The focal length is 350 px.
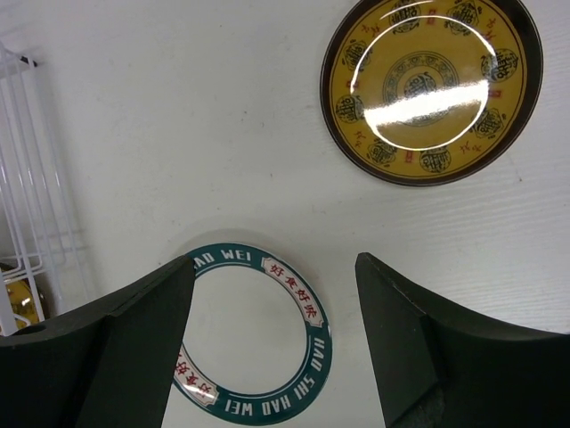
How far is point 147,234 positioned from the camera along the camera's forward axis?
1.146 ft

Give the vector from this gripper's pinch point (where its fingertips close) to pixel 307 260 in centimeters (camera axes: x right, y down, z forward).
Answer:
(2.4, 2.0, 16.3)

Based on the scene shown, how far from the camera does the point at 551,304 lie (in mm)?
268

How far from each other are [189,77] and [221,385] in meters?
0.295

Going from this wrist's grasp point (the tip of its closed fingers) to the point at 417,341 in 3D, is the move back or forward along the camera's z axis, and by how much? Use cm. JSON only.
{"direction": "back", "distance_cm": 6.9}

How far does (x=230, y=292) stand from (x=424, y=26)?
0.273m

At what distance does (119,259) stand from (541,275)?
0.380 m

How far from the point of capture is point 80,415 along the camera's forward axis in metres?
0.070

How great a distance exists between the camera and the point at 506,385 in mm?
53

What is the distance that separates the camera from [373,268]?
4.75 inches

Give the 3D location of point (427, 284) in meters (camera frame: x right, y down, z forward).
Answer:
(0.116, 0.056, 0.289)

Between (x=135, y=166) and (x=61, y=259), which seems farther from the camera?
(x=61, y=259)

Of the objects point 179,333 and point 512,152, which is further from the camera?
point 512,152

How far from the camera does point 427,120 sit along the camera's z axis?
26.5 cm

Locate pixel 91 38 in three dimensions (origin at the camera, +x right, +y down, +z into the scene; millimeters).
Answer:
(-185, -168, 330)

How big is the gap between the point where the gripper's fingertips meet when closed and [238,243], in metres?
0.167

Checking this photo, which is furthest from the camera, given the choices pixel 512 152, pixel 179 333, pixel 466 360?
pixel 512 152

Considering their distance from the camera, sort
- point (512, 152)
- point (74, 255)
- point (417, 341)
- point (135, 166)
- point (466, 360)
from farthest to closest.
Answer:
1. point (74, 255)
2. point (135, 166)
3. point (512, 152)
4. point (417, 341)
5. point (466, 360)

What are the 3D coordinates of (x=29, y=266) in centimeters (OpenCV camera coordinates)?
(-29.0, 5.6, 39.3)

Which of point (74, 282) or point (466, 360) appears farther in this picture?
point (74, 282)

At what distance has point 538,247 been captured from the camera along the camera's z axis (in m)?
0.264

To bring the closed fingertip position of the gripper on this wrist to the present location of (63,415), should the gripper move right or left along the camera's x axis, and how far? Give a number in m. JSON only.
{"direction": "left", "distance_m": 0.037}

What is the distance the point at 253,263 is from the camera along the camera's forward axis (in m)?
0.318

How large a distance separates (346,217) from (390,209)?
36mm

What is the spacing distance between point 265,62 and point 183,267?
0.220 metres

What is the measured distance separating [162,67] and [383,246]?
25.2 cm

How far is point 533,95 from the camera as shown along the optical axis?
23.8 centimetres
